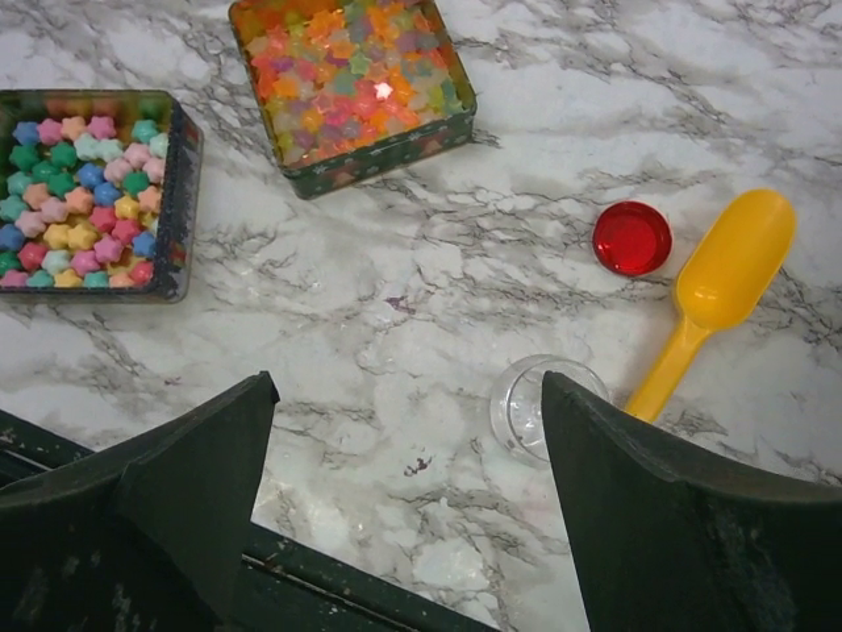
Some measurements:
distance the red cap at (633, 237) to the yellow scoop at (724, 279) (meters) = 0.08
